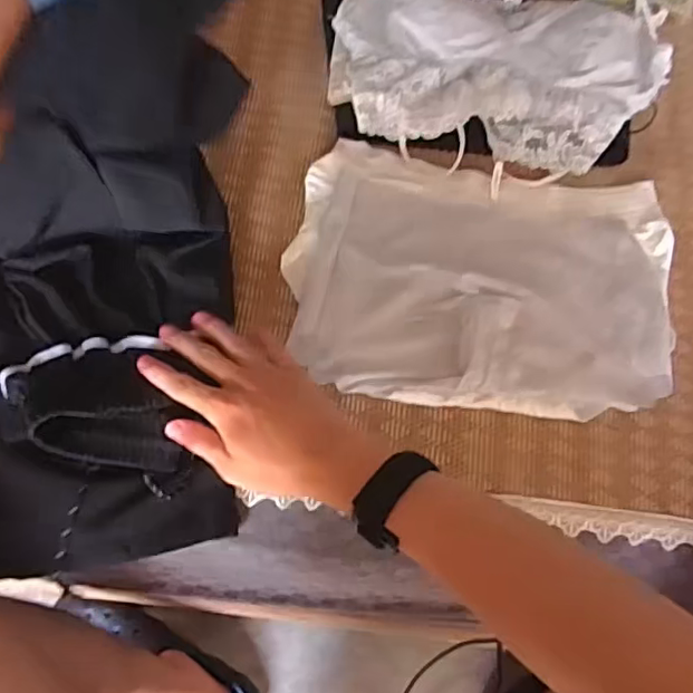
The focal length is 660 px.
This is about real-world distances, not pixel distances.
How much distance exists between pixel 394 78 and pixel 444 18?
0.255 ft

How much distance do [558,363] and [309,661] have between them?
1.741 feet

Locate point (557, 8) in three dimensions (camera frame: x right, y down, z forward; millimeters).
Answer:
(205, -326, 721)

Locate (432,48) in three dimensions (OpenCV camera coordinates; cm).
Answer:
(7.4, -26.2, 64.4)

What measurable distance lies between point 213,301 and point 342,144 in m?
0.226

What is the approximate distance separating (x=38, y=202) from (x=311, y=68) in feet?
1.088

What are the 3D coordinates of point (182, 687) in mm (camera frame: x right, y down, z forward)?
(-182, 378, 668)

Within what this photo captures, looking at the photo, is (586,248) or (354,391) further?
(586,248)

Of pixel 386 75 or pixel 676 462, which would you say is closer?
pixel 676 462

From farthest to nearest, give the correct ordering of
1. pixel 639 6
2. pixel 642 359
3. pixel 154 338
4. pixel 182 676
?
pixel 639 6, pixel 182 676, pixel 642 359, pixel 154 338

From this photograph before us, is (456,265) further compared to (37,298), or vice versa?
(456,265)

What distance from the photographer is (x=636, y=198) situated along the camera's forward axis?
0.673 meters

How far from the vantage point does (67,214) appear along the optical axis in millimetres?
542

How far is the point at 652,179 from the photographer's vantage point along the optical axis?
683mm

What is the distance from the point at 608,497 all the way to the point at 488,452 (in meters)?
0.104

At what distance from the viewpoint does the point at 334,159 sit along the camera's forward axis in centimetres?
65.2

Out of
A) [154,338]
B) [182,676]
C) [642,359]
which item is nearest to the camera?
[154,338]

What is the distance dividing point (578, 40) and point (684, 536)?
17.95 inches

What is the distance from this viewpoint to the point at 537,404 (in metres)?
0.548

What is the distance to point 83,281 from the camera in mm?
552

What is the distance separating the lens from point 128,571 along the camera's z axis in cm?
58.2

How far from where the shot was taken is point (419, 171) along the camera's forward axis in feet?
2.146

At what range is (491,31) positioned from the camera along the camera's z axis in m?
0.657
